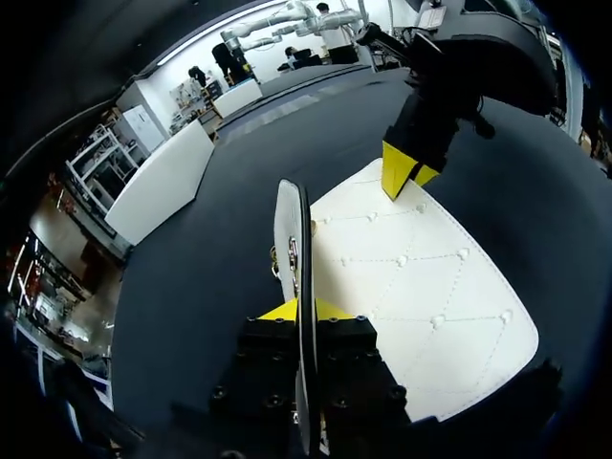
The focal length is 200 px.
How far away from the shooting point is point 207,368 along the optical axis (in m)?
0.18

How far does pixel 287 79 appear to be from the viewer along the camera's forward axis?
1.42 m

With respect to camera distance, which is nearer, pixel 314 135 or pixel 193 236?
pixel 193 236

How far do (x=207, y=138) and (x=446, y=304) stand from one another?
2.842 feet

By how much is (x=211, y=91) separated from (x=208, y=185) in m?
5.03

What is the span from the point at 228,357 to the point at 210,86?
17.978ft

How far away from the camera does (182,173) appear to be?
1.429 ft

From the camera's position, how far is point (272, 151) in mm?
454

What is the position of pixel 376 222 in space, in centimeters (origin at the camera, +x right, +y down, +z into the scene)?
(5.5, -0.5, 15.2)

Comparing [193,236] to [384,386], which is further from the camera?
[193,236]

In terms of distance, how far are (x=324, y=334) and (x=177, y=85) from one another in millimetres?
5965

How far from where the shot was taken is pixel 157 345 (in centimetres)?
21.8

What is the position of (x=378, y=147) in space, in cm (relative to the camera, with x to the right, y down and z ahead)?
(12.4, -13.8, 31.2)

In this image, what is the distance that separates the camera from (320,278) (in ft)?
0.49

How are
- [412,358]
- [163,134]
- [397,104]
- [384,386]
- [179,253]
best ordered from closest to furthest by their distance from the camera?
[384,386] < [412,358] < [179,253] < [397,104] < [163,134]

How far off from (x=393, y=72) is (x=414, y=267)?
966mm

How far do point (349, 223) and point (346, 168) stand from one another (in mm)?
168

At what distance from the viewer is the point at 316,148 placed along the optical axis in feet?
1.25

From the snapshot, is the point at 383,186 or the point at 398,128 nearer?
the point at 398,128

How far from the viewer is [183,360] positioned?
19.0cm

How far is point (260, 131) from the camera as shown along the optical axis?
606mm

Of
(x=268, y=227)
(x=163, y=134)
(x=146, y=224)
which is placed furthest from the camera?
(x=163, y=134)

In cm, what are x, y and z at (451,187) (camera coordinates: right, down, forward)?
(18.8, -5.2, 20.7)
